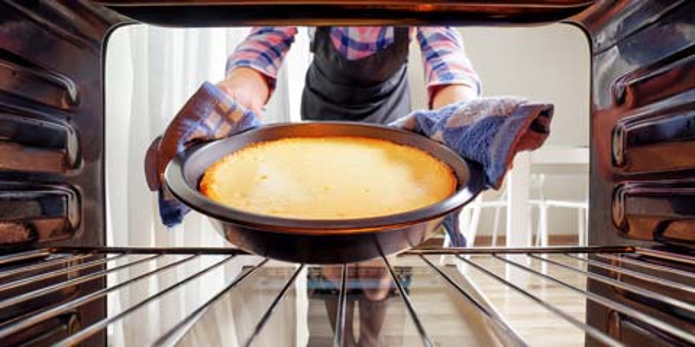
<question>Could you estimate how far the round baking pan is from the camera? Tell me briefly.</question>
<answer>I'd estimate 56.9 cm.</answer>
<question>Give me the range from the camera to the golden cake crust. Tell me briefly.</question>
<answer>I'd estimate 72.0 cm.</answer>
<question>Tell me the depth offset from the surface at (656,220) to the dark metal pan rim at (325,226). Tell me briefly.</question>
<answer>Roughly -13.3 cm.</answer>
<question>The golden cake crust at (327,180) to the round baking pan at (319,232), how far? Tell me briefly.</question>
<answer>Roughly 15.6 cm in a straight line.</answer>
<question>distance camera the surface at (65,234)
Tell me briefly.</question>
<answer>The depth is 73.7 cm.</answer>
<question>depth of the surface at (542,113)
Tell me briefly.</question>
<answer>About 69.3 cm.</answer>
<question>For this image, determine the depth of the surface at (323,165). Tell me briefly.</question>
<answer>Roughly 74.6 cm.</answer>
